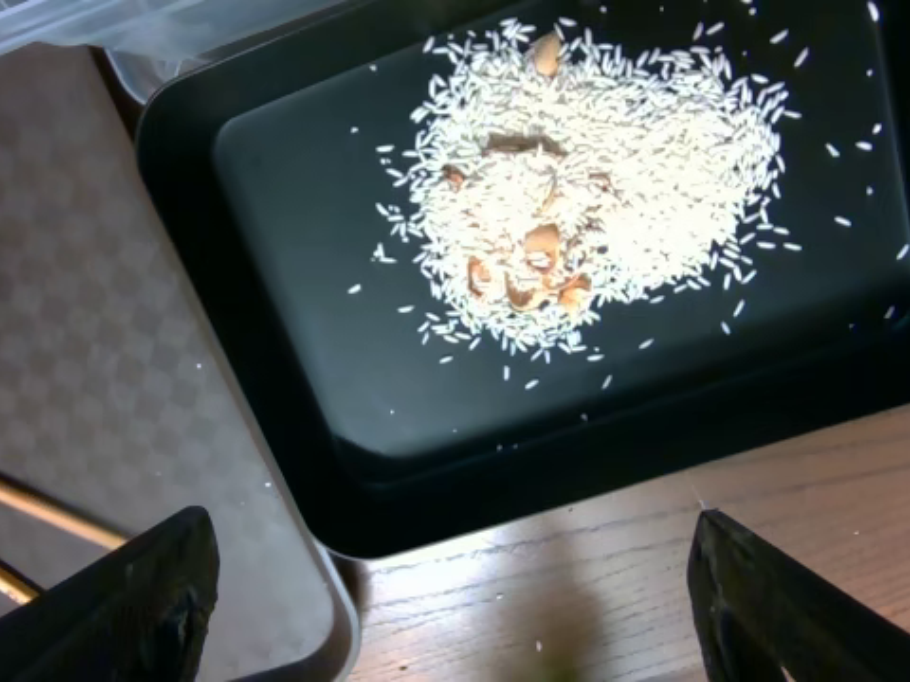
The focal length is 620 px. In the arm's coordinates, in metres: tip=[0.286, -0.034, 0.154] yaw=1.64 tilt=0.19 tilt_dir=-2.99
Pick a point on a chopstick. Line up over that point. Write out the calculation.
Chopstick: at (16, 501)
Going straight down, the gripper lands at: (453, 328)
Error right in the picture ≈ -0.206 m
Error up in the picture ≈ -0.087 m
Picture right, in the arm's axes = (cos(yaw), sin(yaw)) = (cos(1.64), sin(1.64)) = (-0.069, 0.998)
Picture up, in the arm's axes = (-sin(yaw), cos(yaw)) = (-0.998, -0.069)
Move = error right · picture right + error up · picture up = -0.206 · (-0.069, 0.998) + (-0.087) · (-0.998, -0.069) = (0.101, -0.200) m
New position = tip + move = (0.286, -0.034) + (0.101, -0.200) = (0.387, -0.234) m
Distance to move = √(0.101² + (-0.200)²) = 0.224 m
Lined up before moving (within 0.02 m)? 0.224 ≥ 0.02, so no
